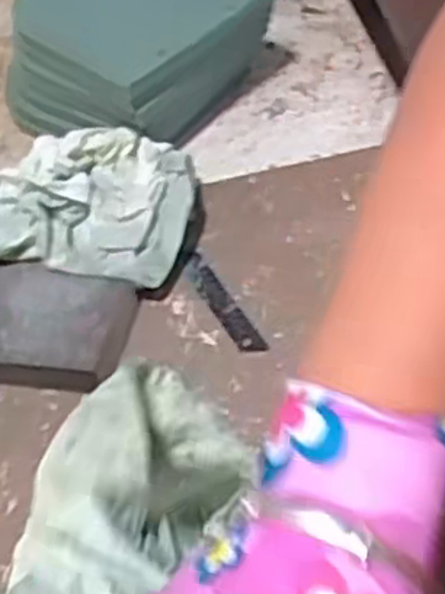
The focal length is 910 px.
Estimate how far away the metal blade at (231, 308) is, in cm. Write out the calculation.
Edges: (188, 259), (257, 352)
Actual size ≈ 7.0 cm
Size in pixels = √((257 − 188)² + (352 − 259)²) = 116 px
Depth = focal length × actual size / size in pixels = 910 × 7.0 / 116 = 54.9 cm
